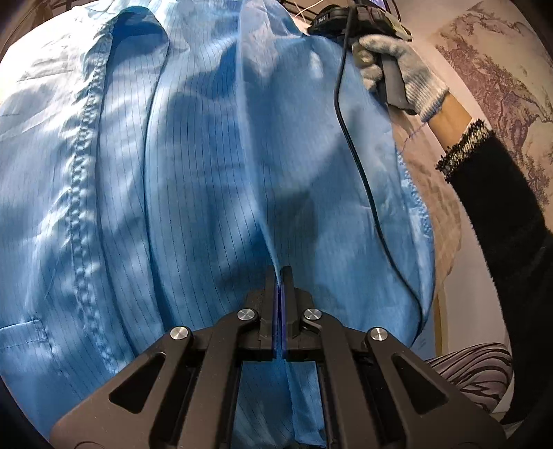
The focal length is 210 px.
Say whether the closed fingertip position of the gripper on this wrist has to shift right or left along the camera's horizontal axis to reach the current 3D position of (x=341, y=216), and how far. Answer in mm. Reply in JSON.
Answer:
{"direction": "right", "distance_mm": 48}

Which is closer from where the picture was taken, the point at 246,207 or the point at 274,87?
the point at 246,207

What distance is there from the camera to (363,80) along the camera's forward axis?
19.7 centimetres

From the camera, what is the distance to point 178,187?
0.107 metres

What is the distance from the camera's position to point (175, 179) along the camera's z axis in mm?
107

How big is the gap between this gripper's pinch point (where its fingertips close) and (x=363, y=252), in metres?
0.073

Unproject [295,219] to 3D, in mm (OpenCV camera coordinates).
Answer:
(11, 0, 140)

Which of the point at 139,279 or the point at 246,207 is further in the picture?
the point at 246,207

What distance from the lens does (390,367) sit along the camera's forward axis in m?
0.045

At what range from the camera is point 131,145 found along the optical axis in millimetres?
99

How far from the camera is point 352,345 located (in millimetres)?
61

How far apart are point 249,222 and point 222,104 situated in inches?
3.67

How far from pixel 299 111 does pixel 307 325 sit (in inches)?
6.42

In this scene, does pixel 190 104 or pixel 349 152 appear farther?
pixel 349 152

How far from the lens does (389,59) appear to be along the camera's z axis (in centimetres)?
16.1

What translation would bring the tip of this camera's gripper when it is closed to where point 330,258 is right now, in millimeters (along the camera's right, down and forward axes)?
(37, -7, 16)

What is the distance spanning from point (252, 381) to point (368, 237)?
13.7cm

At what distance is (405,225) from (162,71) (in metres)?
0.260

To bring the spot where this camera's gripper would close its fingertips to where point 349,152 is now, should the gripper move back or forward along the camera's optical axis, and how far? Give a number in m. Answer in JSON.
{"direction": "forward", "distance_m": 0.046}

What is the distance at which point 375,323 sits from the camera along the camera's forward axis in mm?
149

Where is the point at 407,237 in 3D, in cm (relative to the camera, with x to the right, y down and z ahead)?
(12.6, 1.8, 18.1)

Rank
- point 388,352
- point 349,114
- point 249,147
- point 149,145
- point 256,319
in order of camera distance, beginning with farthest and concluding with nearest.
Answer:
point 349,114
point 249,147
point 149,145
point 256,319
point 388,352

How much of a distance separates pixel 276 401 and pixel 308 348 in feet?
0.269

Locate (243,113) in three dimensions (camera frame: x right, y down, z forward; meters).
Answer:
(-0.025, -0.075, 0.137)

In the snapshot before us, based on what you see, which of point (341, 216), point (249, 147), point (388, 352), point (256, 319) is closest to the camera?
point (388, 352)

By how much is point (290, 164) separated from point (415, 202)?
14.2cm

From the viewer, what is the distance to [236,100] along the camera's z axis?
0.142m
